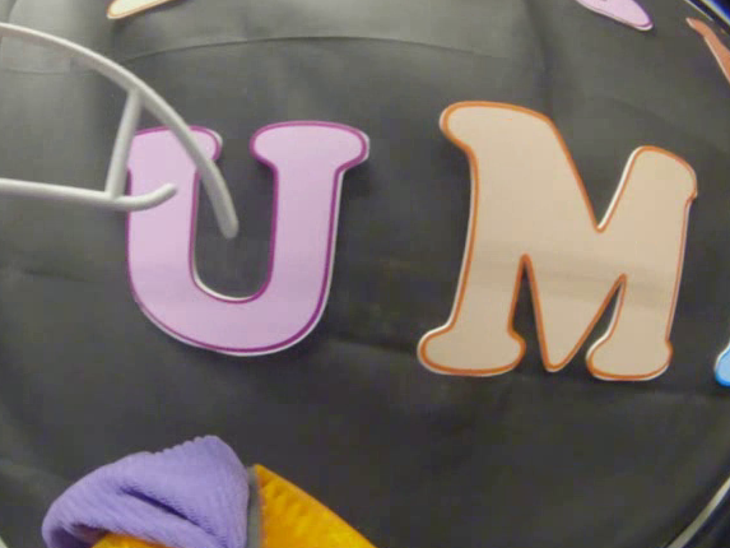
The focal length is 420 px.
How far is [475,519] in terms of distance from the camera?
42.0 cm

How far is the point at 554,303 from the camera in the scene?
399mm

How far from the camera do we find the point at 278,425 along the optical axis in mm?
428

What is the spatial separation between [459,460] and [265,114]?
1.614 ft

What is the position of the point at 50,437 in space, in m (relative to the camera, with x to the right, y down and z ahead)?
(-0.428, 0.269, 0.403)

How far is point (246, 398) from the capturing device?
0.428 metres

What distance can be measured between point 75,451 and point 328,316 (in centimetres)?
41.3

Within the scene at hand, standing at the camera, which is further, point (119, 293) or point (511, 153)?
point (119, 293)

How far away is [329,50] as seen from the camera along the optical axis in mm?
401

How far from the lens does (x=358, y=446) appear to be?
426 mm

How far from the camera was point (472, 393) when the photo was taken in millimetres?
421

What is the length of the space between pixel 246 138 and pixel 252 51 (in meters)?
0.133

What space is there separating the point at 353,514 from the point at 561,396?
0.292 metres

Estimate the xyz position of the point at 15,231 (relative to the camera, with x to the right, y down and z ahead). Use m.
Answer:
(-0.479, -0.082, 0.414)

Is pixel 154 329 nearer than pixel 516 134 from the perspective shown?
No

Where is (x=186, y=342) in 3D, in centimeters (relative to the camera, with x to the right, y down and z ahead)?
(-20.1, 8.9, 42.5)

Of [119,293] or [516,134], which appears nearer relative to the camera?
[516,134]

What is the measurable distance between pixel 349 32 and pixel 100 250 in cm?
43.3

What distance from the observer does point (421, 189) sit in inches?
15.90

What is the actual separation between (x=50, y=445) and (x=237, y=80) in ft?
2.042

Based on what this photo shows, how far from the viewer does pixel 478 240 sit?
393 millimetres
